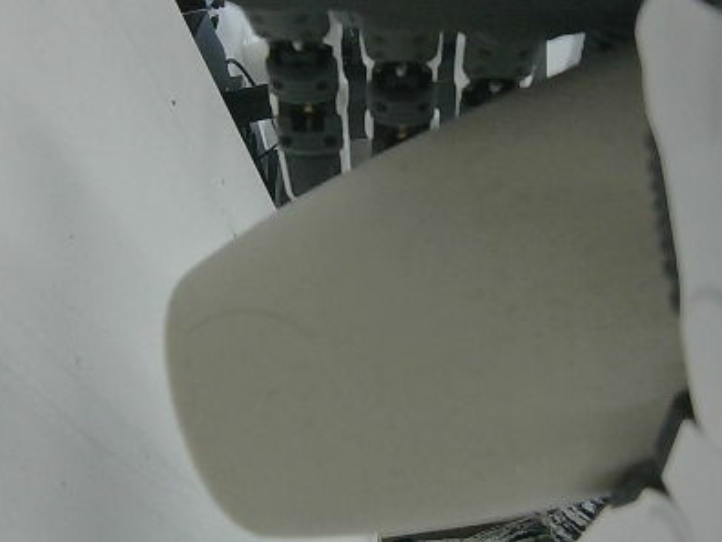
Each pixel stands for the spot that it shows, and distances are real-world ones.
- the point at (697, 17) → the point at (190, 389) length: 9.5 cm.
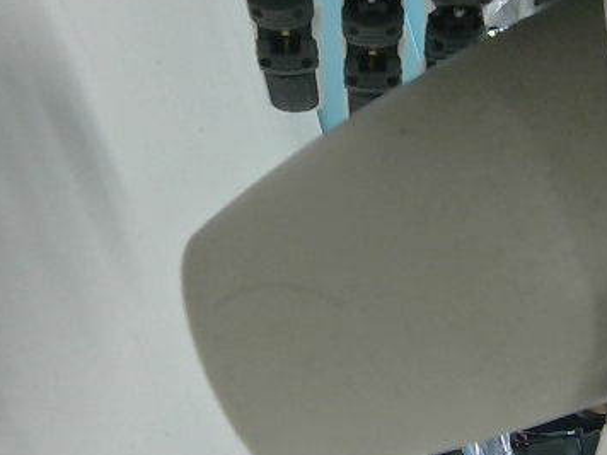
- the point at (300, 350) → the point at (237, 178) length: 29.7 cm.
